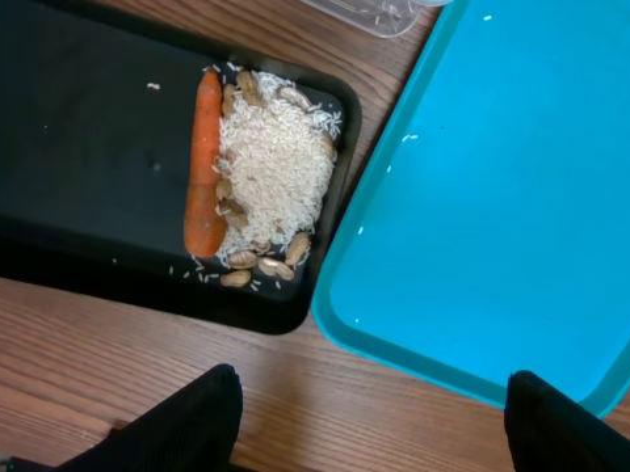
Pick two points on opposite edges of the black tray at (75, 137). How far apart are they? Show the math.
True size ~ 19.9 cm
Opposite edges: (110, 298), (167, 26)
Size in the image = sqrt((167 - 110)**2 + (298 - 26)**2) = 278 px
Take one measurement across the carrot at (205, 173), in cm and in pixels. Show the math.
True size ~ 12.4 cm
Opposite edges: (205, 74), (205, 256)
Size in the image = 256 - 74 = 182 px
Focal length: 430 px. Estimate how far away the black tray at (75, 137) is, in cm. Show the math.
Depth = focal length * true size / size in the image = 430 * 19.9 / 278 = 30.8 cm
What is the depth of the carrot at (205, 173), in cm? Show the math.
Depth = focal length * true size / size in the image = 430 * 12.4 / 182 = 29.3 cm
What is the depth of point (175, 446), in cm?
6.6
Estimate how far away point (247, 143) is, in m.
0.29
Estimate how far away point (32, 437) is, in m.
0.36
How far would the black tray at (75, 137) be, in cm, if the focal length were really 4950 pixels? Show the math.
Depth = focal length * true size / size in the image = 4950 * 19.9 / 278 = 354.3 cm
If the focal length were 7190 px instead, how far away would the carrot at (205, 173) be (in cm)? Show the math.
Depth = focal length * true size / size in the image = 7190 * 12.4 / 182 = 489.9 cm
